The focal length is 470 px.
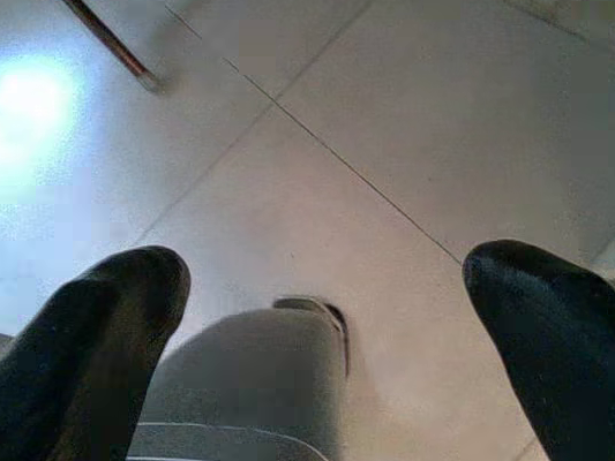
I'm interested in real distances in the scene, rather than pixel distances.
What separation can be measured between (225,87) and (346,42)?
0.200 metres

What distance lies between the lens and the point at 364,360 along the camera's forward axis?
2.080ft

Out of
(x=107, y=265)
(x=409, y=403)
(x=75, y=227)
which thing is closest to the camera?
(x=107, y=265)

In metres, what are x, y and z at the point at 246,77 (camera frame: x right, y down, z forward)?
(-0.095, -0.237, 0.715)

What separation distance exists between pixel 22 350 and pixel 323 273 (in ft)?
1.965

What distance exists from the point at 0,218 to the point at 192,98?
14.01 inches

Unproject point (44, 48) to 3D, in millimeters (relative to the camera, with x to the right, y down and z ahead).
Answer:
(-439, -303, 767)

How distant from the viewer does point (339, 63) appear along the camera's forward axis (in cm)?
70.3

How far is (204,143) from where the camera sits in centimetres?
70.7

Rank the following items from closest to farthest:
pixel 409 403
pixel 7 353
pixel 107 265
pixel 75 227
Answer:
pixel 7 353 < pixel 107 265 < pixel 409 403 < pixel 75 227

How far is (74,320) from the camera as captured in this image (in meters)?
0.068

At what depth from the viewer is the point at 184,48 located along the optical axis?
28.84 inches

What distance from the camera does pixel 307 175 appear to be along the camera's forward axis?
682mm

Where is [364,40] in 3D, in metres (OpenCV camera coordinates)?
(0.087, -0.292, 0.706)

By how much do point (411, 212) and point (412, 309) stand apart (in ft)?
0.442

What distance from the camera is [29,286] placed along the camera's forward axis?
0.707 metres

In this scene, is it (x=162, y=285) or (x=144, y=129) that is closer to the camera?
(x=162, y=285)

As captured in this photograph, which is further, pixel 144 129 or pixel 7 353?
pixel 144 129

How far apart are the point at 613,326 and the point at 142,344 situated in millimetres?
74

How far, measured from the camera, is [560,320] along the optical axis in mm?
71

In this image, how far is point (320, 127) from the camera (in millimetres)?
691

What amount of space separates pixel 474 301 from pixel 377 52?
2.200 feet

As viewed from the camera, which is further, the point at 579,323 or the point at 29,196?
the point at 29,196
